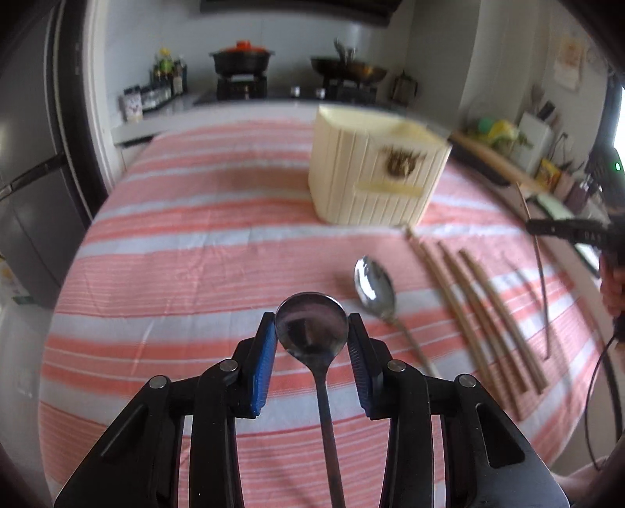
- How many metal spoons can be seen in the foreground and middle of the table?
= There are two metal spoons.
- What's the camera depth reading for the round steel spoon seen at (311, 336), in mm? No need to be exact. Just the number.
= 119
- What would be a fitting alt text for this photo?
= A robot gripper reaches over a kitchen table with a striped cloth, where utensils lie near a cream container.
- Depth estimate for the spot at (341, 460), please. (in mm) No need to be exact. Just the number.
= 125
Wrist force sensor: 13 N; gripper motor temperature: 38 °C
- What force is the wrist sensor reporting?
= The wrist force sensor reports 13 N.
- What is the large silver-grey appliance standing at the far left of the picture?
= It is a refrigerator.
